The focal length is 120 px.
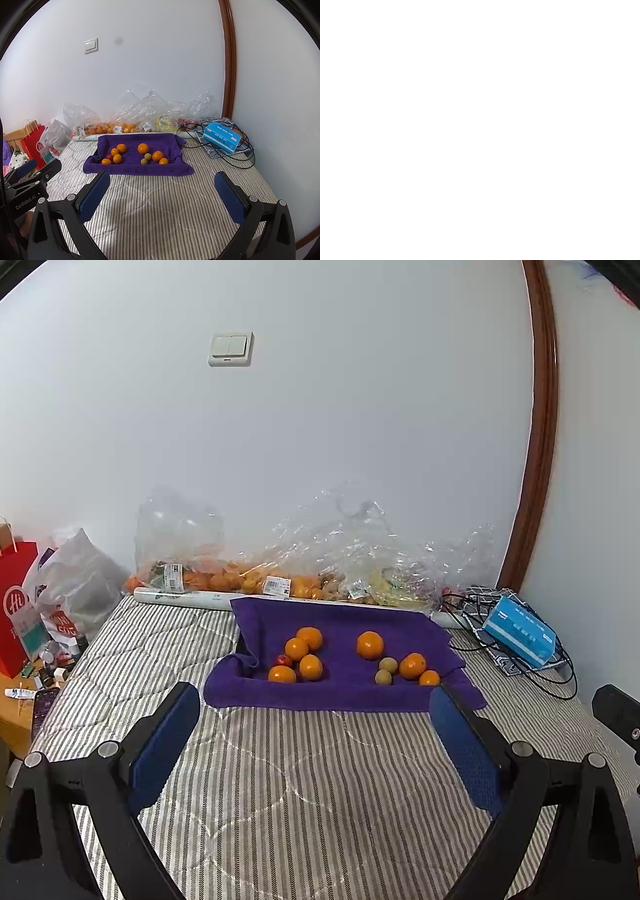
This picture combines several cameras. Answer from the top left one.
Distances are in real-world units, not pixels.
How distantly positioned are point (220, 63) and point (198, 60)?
0.147 metres

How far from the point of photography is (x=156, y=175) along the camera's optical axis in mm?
394

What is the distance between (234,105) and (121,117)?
0.667 metres

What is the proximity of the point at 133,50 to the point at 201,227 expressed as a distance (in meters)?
0.774

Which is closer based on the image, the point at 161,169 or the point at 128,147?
the point at 161,169

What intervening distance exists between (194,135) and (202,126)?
6.2 centimetres

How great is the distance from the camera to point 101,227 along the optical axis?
0.224m

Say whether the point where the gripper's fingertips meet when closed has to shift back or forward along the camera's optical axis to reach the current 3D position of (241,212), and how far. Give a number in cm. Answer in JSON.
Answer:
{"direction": "back", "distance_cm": 7.1}

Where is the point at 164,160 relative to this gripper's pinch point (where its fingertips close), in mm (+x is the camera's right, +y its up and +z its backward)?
(4, -46, -283)

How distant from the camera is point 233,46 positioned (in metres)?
0.479

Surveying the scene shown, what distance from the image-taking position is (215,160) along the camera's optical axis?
17.39 inches

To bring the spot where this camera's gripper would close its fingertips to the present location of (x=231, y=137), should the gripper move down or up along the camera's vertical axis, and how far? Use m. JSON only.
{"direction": "up", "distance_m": 0.030}

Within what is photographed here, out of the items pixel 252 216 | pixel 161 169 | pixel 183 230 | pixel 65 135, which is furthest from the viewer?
pixel 65 135

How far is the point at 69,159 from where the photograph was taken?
45.4 centimetres

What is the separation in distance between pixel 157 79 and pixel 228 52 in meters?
0.461

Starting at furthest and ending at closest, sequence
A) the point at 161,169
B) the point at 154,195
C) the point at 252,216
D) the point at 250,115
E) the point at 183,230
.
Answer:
the point at 250,115 → the point at 161,169 → the point at 154,195 → the point at 183,230 → the point at 252,216

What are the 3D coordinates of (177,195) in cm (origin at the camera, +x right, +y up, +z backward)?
(4.3, -17.1, -32.6)

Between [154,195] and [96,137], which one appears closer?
[154,195]

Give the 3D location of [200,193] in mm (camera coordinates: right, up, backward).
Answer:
(113, -169, -325)

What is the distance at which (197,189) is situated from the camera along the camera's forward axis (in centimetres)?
33.9

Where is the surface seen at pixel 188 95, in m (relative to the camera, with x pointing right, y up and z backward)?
(0.150, 0.234, -0.668)

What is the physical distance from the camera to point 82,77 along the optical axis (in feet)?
1.791

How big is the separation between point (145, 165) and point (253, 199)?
1.145 ft

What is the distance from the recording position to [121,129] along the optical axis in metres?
0.614

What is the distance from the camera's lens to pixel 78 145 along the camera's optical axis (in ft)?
1.796

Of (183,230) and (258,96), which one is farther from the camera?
(258,96)

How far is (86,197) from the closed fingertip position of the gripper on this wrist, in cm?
8.3
